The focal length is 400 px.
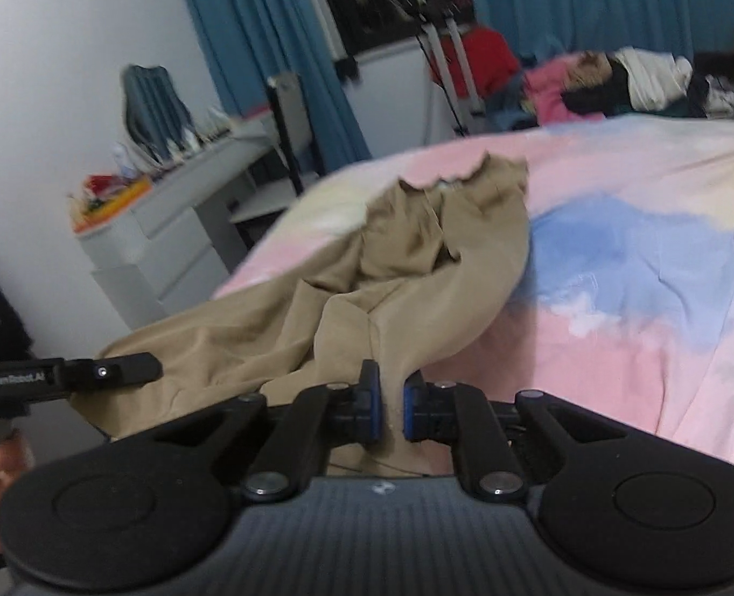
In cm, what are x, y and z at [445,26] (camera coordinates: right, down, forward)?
(27.8, -99.6, 120.4)

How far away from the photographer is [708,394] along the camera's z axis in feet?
0.82

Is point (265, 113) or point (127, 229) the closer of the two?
point (127, 229)

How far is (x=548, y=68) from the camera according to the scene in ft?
4.30

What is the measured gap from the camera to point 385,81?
6.023ft

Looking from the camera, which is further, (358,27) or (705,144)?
(358,27)

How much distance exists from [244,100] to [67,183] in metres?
1.17

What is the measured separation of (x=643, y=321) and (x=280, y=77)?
63.45 inches

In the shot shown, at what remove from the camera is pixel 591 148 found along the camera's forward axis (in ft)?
2.04

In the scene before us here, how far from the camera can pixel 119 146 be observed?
51.51 inches

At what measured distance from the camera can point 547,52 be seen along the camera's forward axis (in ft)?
4.48

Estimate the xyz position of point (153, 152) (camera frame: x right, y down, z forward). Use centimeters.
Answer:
(-104.1, -68.7, 164.5)

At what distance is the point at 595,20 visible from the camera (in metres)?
1.23

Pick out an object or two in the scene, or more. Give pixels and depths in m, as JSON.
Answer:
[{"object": "white desk", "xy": [162, 219], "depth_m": 1.333}]

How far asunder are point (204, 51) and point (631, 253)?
2384 millimetres

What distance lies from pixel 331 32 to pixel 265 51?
1.232 ft

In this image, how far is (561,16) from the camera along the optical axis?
126.7cm

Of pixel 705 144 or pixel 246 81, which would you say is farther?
pixel 246 81
